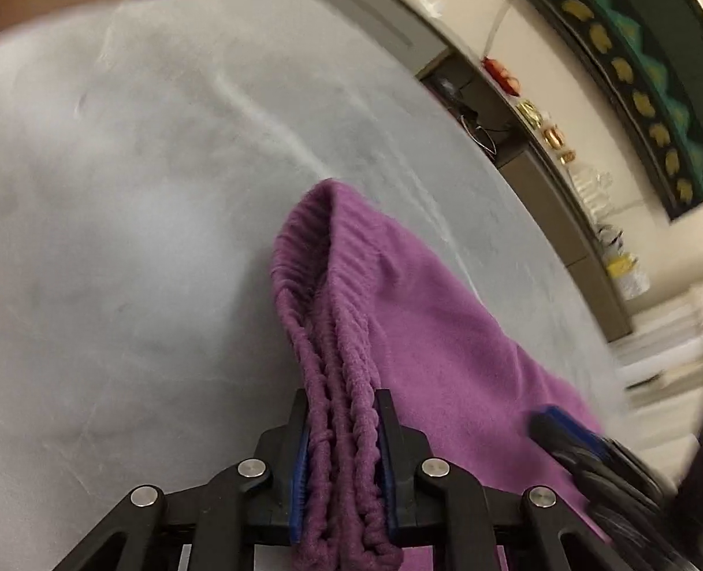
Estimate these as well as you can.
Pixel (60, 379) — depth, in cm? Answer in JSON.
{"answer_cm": 10.4}
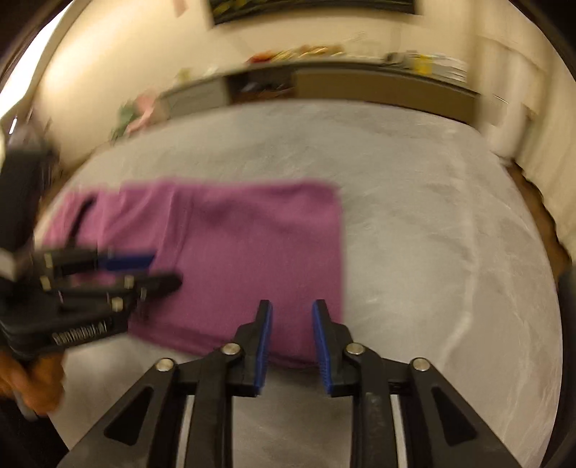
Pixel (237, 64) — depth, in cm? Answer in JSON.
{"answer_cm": 137.2}
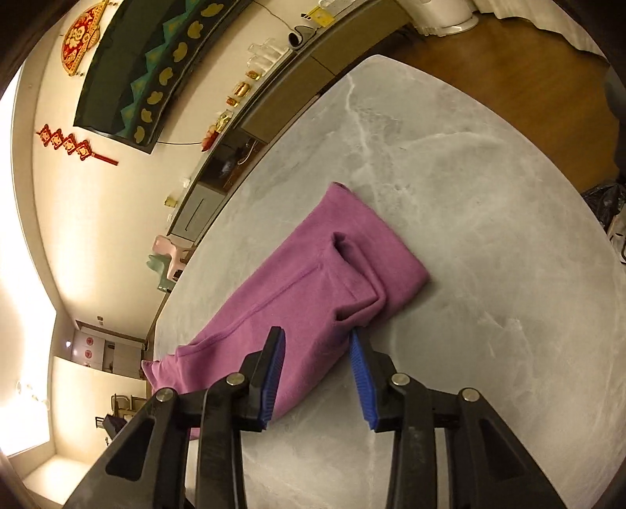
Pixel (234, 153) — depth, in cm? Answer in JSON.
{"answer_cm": 147.6}
